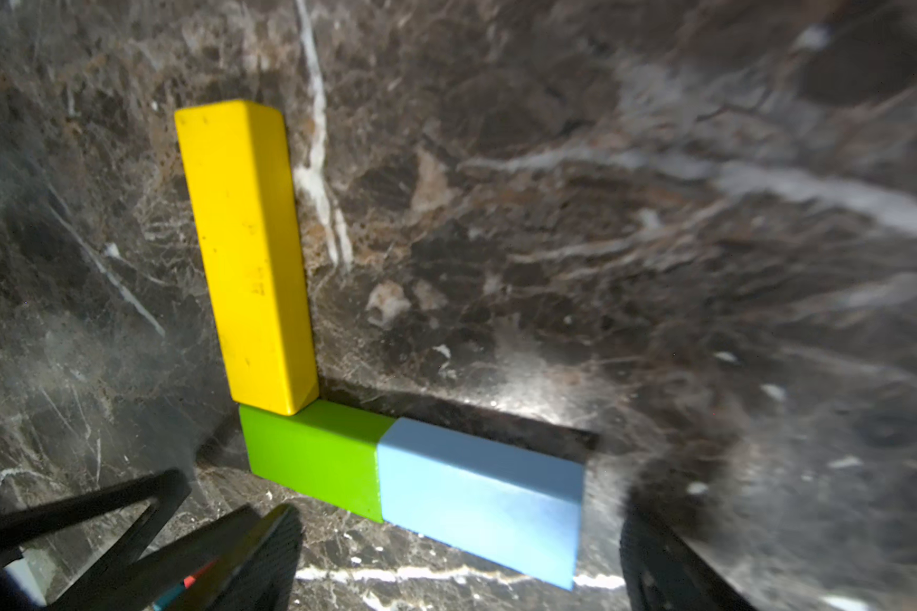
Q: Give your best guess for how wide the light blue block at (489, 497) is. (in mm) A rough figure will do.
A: 31
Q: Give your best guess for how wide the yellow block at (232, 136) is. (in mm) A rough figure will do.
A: 32
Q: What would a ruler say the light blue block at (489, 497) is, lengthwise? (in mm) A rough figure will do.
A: 59
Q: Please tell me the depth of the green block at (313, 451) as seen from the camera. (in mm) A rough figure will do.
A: 119
